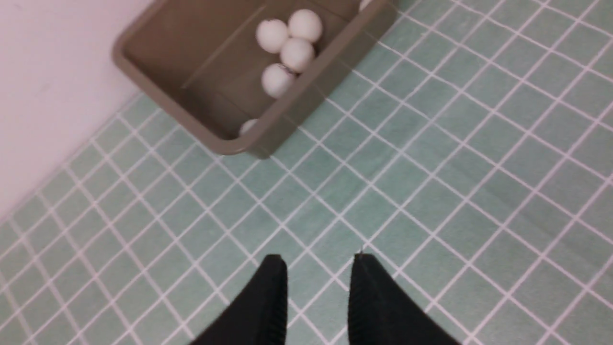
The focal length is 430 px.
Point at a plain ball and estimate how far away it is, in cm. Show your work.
Pixel: (278, 75)
Opposite edges: (264, 91), (287, 68)
Size in pixels = sqrt((287 - 264)**2 + (91 - 68)**2) = 33 px
True size ~ 3.7 cm
Distance = focal length * true size / size in pixels = 430 * 3.7 / 33 = 48.2 cm
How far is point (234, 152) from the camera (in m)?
0.389
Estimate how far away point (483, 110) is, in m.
0.462
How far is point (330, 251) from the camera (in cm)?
42.5
